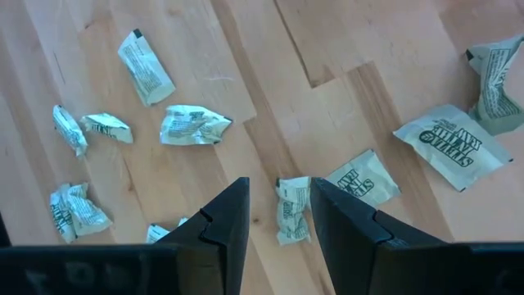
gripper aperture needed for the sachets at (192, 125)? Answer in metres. Roughly 0.030 m.
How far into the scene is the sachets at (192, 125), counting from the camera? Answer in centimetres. Roughly 20.7 cm.
